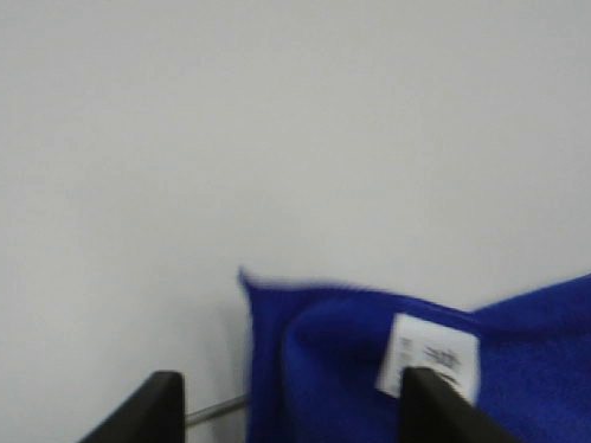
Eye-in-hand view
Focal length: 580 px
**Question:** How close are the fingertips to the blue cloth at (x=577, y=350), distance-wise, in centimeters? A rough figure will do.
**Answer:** Estimated at 12 centimeters.

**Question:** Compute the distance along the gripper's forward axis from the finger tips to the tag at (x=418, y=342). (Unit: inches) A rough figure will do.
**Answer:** Around 3 inches forward.

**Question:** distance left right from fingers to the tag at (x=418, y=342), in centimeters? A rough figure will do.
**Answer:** From here, 4 centimeters right.

